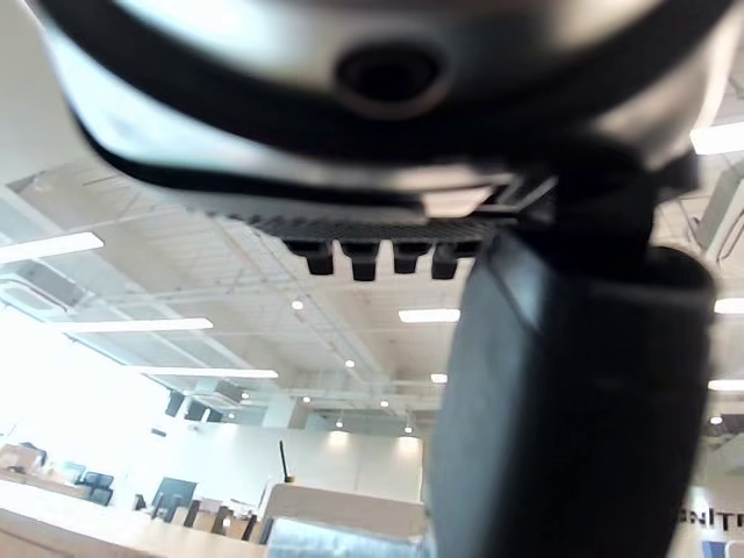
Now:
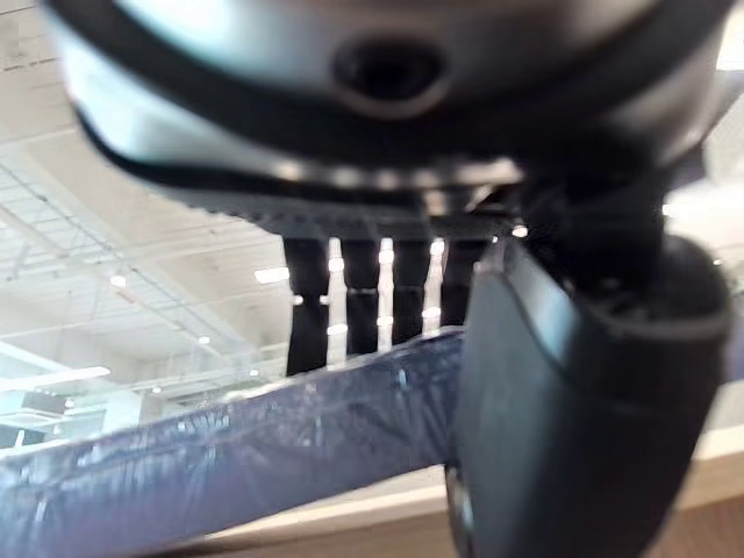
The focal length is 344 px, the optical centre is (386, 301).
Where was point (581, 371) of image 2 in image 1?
on the gripper
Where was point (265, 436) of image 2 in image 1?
out of view
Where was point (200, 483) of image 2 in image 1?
out of view
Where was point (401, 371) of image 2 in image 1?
out of view
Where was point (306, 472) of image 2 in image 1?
out of view
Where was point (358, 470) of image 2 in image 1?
out of view
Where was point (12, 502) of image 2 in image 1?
out of view
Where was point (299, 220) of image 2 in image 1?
on the gripper
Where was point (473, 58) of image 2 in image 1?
on the gripper
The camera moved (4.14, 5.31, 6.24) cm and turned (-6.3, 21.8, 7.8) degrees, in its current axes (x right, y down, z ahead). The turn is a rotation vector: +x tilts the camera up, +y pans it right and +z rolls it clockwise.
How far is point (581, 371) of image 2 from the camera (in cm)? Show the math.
Same point in image 1: it moves with the camera, so can't triangulate
Depth: about 4.5 cm
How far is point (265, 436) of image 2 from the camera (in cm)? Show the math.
Same point in image 1: out of view, so can't triangulate
Depth: about 8.3 cm
